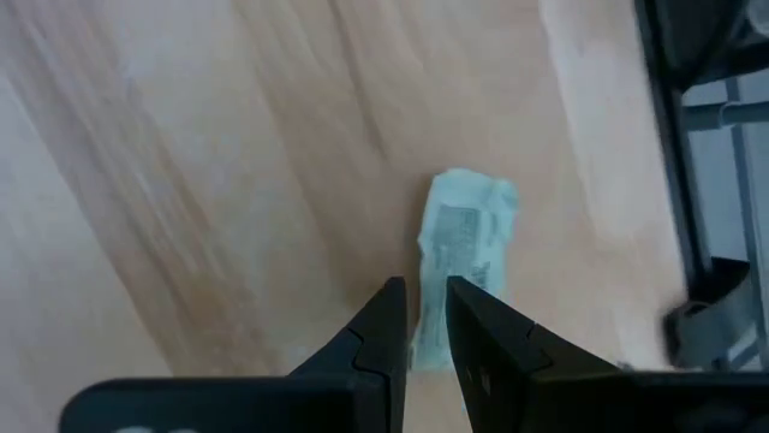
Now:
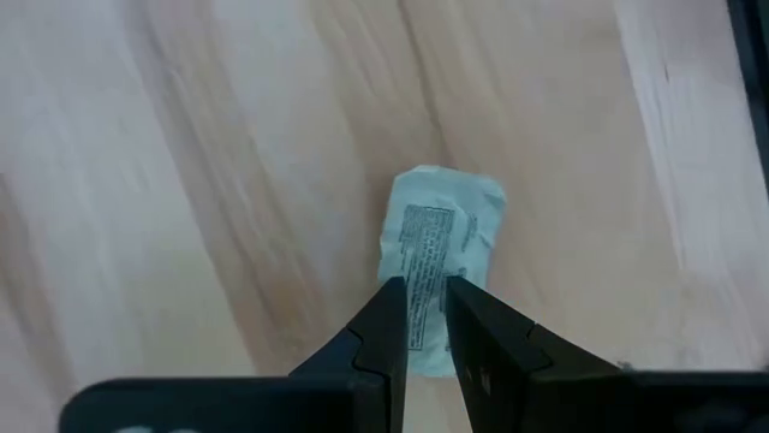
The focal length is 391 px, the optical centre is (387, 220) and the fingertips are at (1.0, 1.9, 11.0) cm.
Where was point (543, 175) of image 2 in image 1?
[476, 155]
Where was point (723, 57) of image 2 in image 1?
[626, 38]
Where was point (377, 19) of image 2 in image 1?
out of view
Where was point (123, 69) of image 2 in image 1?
out of view
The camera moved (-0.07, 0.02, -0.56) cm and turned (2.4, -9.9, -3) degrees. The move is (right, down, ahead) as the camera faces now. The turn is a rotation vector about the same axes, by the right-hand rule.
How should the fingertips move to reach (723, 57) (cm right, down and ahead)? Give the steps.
Same point in image 1: (626, 38)
Lens distortion: small, but the point shifts too little to triangulate reliably
Depth by eye ≈ 12.8 cm
Right of the camera ≈ 11.2 cm
Down from the camera ≈ -5.4 cm
Offset = (right, down, depth) - fingertips = (11.2, -5.4, 12.8) - (1.0, 1.9, 11.0) = (10.2, -7.3, 1.8) cm
Between the fingers? no
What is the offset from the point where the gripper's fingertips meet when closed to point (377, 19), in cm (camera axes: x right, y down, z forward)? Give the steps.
Same point in image 1: out of view, so can't triangulate
Depth by eye ≈ 10.5 cm
Right of the camera = (x - centre x) * depth / focal length = (377 - 387) * 10.5 / 391 = -0.3 cm
Down from the camera = (y - centre y) * depth / focal length = (19 - 220) * 10.5 / 391 = -5.4 cm
Offset = (right, down, depth) - fingertips = (-0.3, -5.4, 10.5) - (1.0, 1.9, 11.0) = (-1.3, -7.3, -0.5) cm
Between the fingers? no
